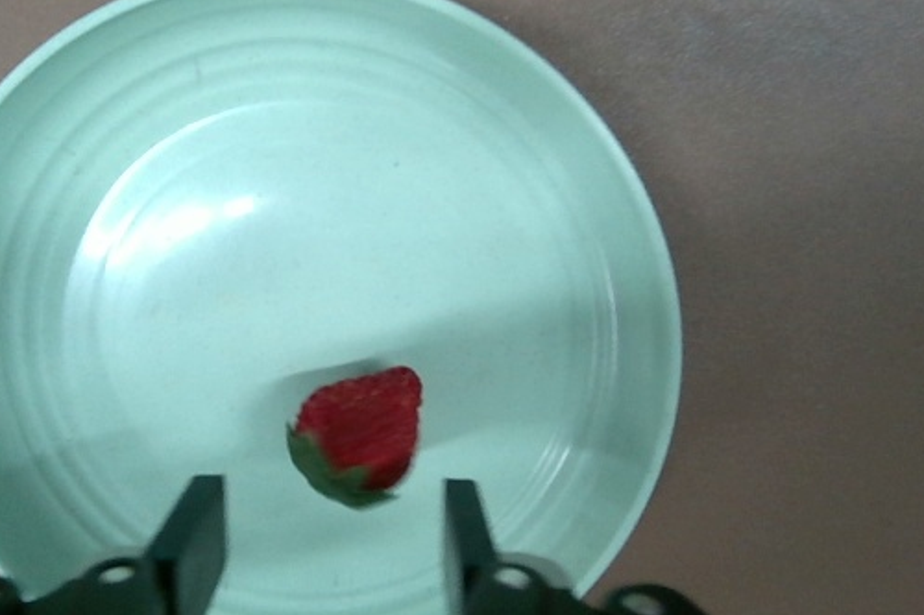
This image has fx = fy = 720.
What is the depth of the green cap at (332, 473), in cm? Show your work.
True span ~ 2.7 cm
Endpoints: (286, 446), (378, 501)
Span in pixels = sqrt((378 - 286)**2 + (501 - 446)**2) = 107 px
Distance from the camera = focal length * true span / span in pixels = 720 * 2.7 / 107 = 18.2 cm
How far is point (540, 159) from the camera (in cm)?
18.2
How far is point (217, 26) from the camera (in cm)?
17.6
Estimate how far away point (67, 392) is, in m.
0.206
